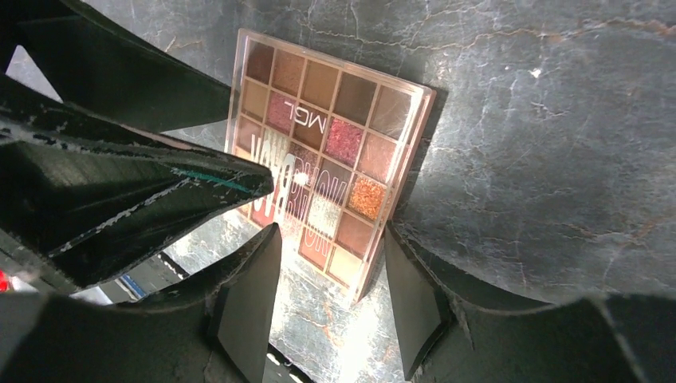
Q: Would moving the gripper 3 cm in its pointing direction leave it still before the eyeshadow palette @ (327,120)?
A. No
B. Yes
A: B
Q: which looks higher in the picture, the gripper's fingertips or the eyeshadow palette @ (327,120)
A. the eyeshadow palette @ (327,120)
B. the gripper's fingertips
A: A
